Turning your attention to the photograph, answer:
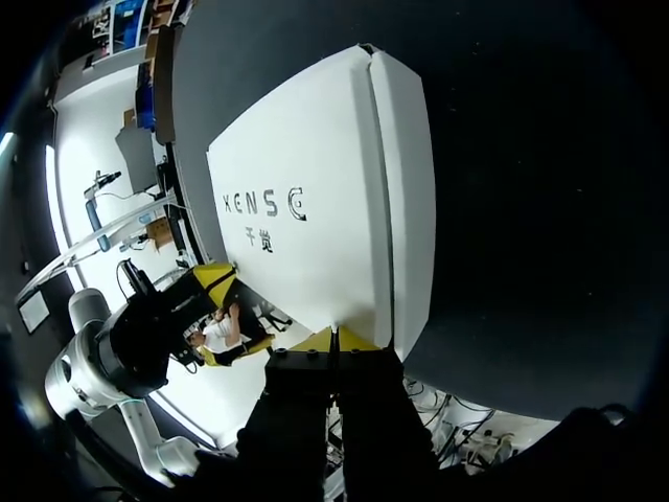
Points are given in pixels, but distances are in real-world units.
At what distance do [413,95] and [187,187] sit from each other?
63.4 cm

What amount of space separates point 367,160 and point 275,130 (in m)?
0.05

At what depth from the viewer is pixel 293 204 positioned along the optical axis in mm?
93

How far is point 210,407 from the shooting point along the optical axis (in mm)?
2274

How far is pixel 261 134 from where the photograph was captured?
93mm

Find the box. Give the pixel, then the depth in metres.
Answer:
[315, 224], 0.087 metres

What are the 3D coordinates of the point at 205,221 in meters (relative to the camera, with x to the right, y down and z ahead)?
(-0.306, -0.070, 0.444)

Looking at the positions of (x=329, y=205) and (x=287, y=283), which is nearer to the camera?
(x=329, y=205)

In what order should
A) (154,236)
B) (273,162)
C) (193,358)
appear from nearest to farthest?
(273,162) → (193,358) → (154,236)

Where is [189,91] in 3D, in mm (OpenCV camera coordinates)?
(-306, -333, 287)

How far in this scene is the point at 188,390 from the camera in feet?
6.89

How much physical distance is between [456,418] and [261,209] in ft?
4.03

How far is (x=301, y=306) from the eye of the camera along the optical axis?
125 millimetres

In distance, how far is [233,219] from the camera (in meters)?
0.16

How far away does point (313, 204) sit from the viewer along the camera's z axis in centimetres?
8.4

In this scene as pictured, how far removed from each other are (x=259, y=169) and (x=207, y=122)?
0.27 m

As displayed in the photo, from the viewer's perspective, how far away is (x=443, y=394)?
2.878 feet

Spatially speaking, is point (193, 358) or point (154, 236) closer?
point (193, 358)
